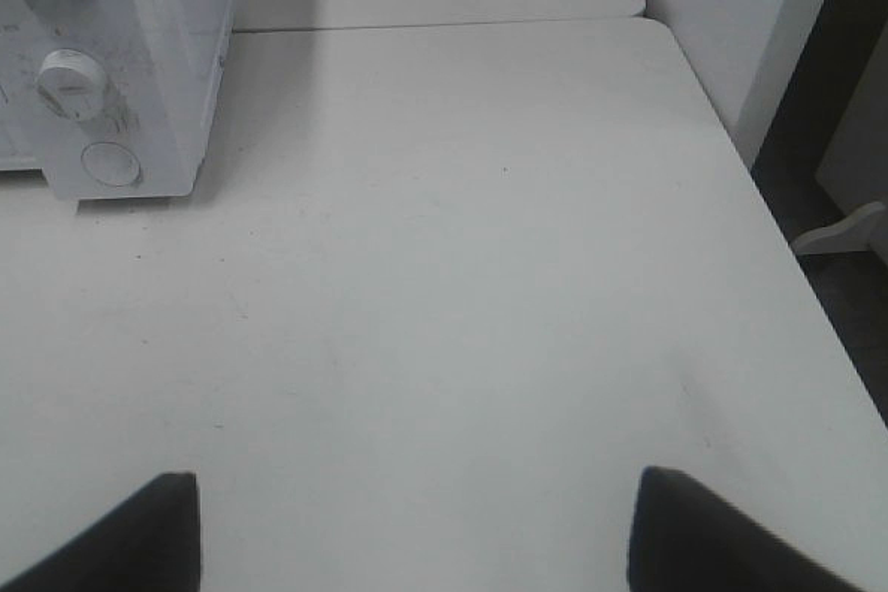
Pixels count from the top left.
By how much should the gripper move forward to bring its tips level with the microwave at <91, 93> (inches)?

around 14.2 inches

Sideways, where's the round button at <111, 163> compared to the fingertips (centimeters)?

left by 19.1 centimeters

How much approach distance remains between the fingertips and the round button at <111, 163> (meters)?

around 0.402 meters

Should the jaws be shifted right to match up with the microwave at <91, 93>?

no

